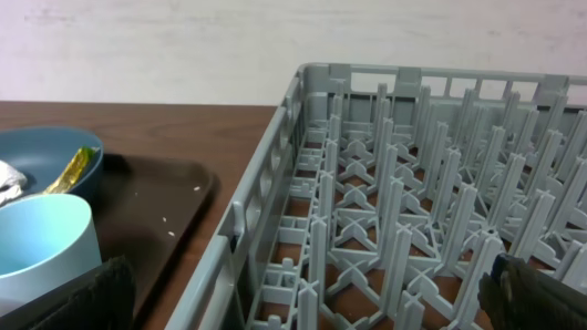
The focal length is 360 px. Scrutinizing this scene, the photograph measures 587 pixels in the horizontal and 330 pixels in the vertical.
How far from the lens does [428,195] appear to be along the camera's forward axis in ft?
1.27

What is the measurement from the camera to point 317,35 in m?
0.56

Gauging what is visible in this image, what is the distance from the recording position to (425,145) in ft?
1.37

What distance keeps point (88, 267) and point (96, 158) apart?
17.5 centimetres

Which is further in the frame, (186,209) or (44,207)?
(186,209)

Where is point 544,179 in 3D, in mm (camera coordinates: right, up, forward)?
(256, -15, 357)

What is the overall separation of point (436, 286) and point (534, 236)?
0.08 meters

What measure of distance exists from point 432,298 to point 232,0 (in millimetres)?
483

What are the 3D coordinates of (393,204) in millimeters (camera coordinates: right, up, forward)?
(76, -30, 272)

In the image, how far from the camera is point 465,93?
1.524 ft

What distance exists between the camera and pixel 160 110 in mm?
612

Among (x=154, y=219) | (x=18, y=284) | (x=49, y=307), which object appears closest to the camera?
(x=49, y=307)

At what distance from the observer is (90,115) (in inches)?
23.39

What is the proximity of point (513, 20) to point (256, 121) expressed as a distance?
16.61 inches

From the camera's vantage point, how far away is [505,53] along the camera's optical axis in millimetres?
550

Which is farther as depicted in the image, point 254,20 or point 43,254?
point 254,20

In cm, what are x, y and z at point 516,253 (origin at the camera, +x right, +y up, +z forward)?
(17.7, -7.0, 28.0)

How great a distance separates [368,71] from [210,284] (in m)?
0.39

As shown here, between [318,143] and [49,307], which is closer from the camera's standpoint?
[49,307]

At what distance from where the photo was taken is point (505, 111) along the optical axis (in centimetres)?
44.0

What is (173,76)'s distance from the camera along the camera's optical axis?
60.8cm

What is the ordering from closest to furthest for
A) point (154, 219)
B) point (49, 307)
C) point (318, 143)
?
point (49, 307), point (154, 219), point (318, 143)

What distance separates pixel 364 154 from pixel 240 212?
253 millimetres
